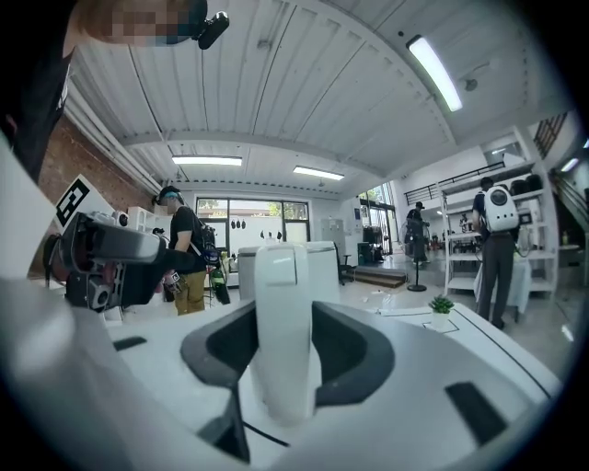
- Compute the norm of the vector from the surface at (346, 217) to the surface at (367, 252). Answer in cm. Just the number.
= 144
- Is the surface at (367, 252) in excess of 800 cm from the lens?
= no
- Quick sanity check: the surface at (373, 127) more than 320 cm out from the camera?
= no
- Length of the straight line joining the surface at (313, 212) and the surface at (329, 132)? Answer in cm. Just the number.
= 264
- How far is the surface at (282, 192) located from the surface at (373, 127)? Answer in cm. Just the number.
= 286
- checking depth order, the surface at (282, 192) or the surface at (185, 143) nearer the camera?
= surface at (185, 143)
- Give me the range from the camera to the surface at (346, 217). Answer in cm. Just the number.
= 474
